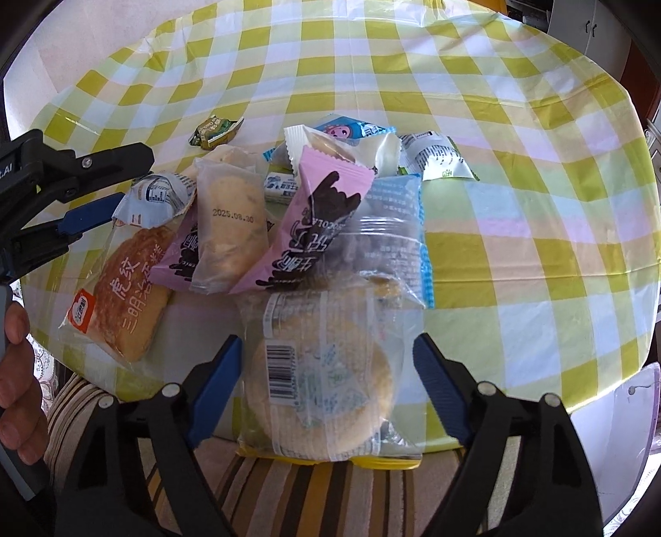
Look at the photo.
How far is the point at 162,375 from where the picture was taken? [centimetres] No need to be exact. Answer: 14
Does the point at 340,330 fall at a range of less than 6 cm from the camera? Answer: no
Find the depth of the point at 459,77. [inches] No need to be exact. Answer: 10
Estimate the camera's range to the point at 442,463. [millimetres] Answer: 106
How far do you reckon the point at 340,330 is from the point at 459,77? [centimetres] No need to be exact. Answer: 39
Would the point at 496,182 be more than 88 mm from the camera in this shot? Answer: yes
